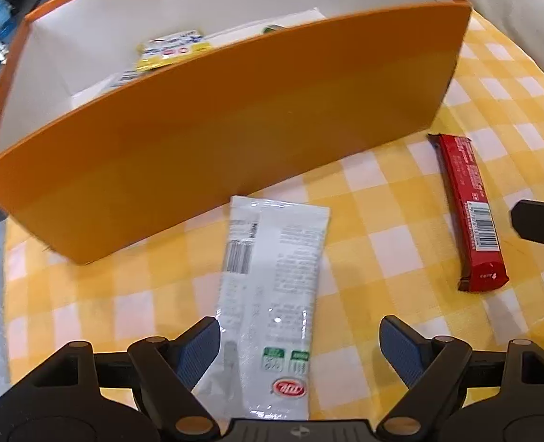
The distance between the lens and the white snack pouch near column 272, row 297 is 19.3 centimeters.
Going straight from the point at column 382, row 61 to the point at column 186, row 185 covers 13.3 centimeters.
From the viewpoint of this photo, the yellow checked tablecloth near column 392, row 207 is 22.4 centimeters away.
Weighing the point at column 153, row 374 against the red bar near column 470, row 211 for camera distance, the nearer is the point at column 153, row 374.
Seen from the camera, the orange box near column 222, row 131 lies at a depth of 18.1 centimeters.
